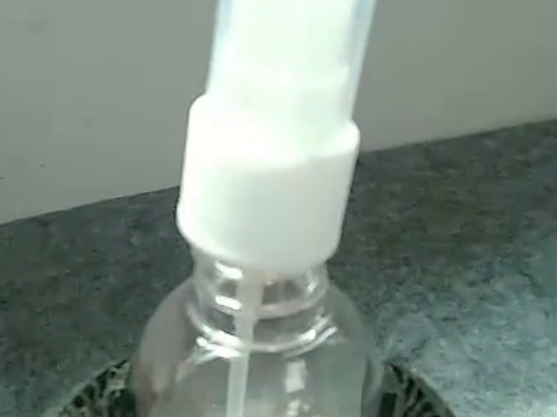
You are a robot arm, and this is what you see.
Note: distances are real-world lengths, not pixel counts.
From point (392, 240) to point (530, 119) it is 13.1 cm.
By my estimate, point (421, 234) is 27.9 cm from the camera.
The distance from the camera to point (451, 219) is 28.7 cm.
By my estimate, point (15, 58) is 24.0 cm from the camera.
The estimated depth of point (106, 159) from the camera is 28.0 cm.
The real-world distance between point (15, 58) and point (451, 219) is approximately 18.9 cm.
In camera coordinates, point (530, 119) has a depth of 35.5 cm.
